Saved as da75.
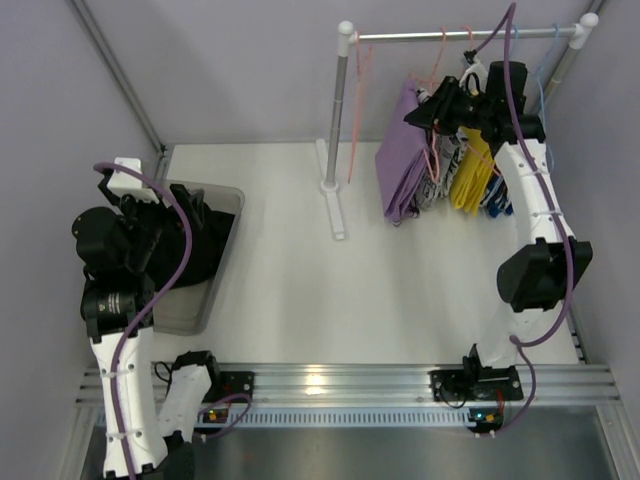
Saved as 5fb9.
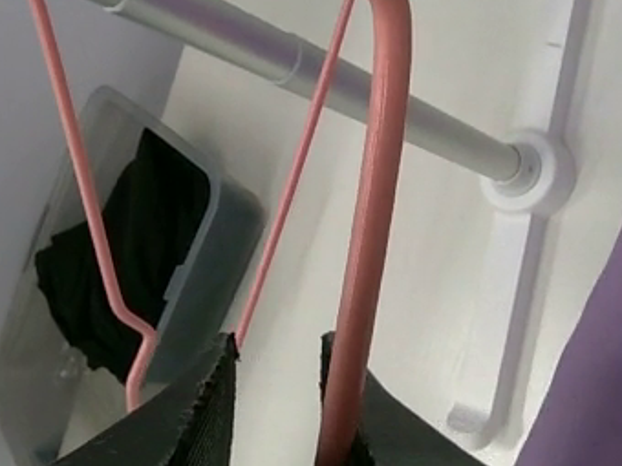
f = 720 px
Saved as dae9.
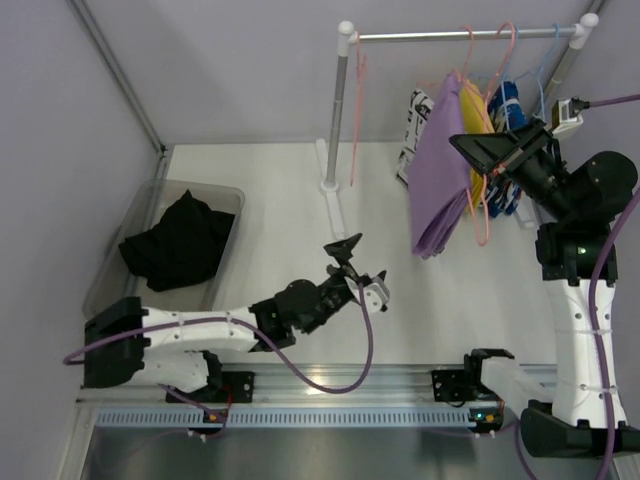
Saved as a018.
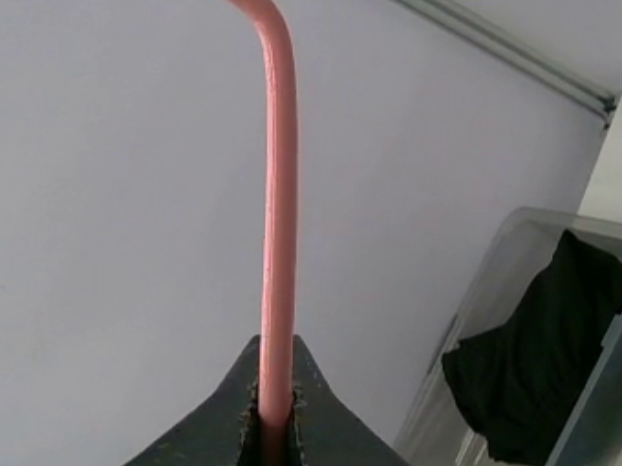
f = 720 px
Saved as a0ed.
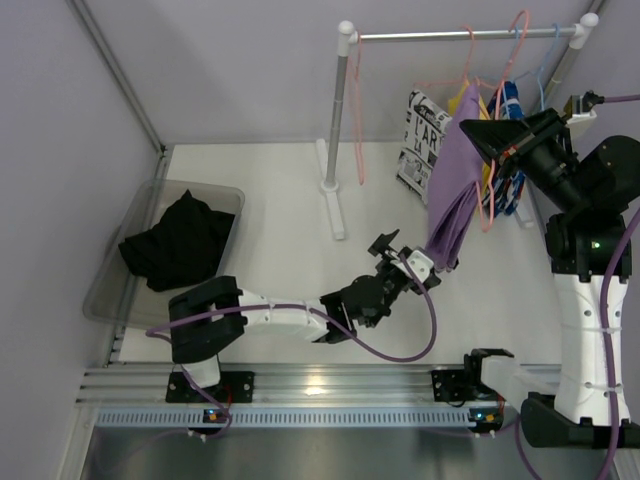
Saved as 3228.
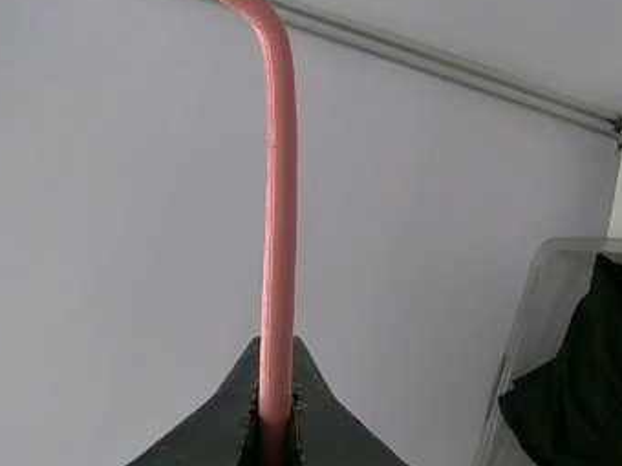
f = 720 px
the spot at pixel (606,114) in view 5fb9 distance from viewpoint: 470 millimeters.
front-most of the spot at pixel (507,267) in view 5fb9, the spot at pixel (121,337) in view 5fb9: The spot at pixel (507,267) in view 5fb9.
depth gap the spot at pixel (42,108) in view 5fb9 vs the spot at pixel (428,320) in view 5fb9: 309 millimeters.
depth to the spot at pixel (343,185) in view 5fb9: 631 millimeters.
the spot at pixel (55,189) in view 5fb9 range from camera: 844 millimeters.
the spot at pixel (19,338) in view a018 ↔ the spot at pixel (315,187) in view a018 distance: 421 millimeters.
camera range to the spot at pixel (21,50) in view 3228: 930 millimeters.
